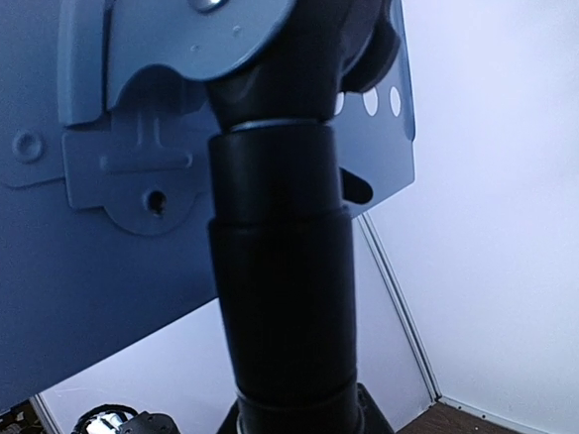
[request] Depth estimate for the point at (463, 216), please. Use centimeters.
[reply] About 59.9 centimeters.
[request] Which lies at a shorter distance from the camera: the point at (211, 356) or the point at (167, 164)?
[reply] The point at (167, 164).
[request] Camera distance of the point at (492, 95) (centimeters)?
[reply] About 44.4 centimeters.
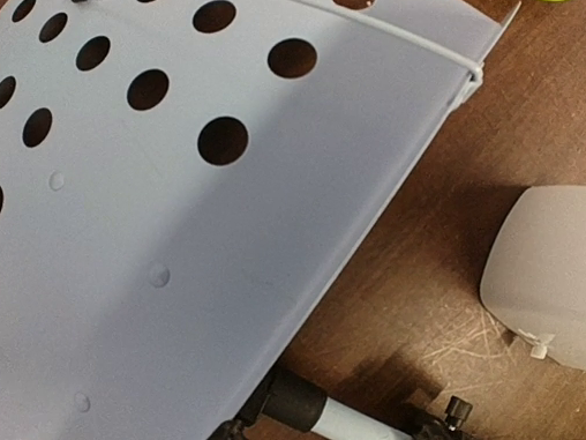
[request] Depth estimate for the point at (153, 319), please. Use centimeters.
[reply] About 13.3 centimeters.
[request] Which lies at a shorter distance from the camera: the point at (501, 99) or the point at (192, 305)?
[reply] The point at (192, 305).
[request] Camera distance of the point at (299, 345) (centimeters)?
[reply] About 19.9 centimeters.
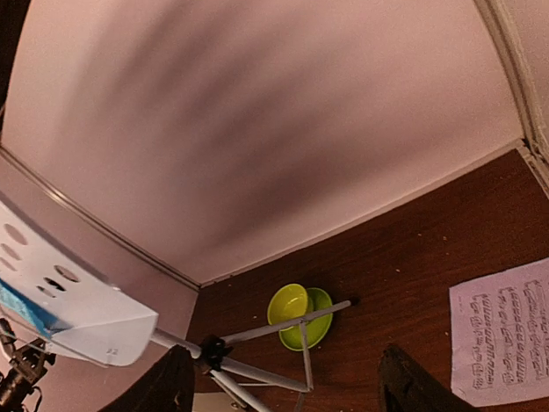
[request] Depth estimate for the point at (505, 339), please. Use centimeters.
[reply] About 31.7 centimeters.
[request] Which lies at a shorter distance from the camera: the point at (367, 236) or the point at (161, 202)?
[reply] The point at (367, 236).
[request] Camera distance of the point at (40, 188) (centimeters)?
[reply] About 81.2 centimeters.
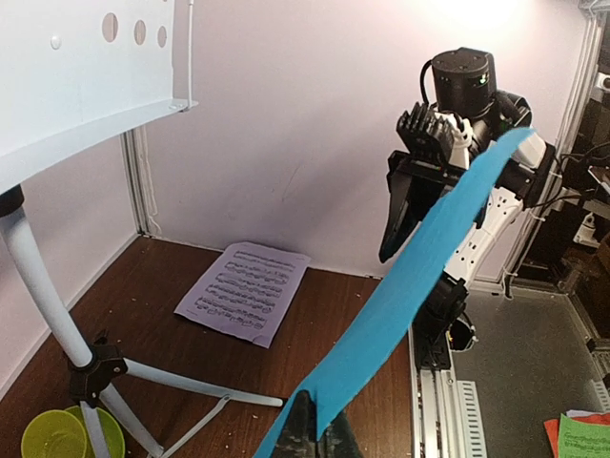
[request] Depth estimate for the point at (548, 132), please. Use centimeters.
[reply] About 54.4 centimeters.
[request] Which lies at a shorter distance from the camera: the point at (258, 158) or the point at (453, 52)?
[reply] The point at (453, 52).
[request] Camera distance of the point at (130, 175) (centimeters)?
[reply] About 74.4 centimeters.
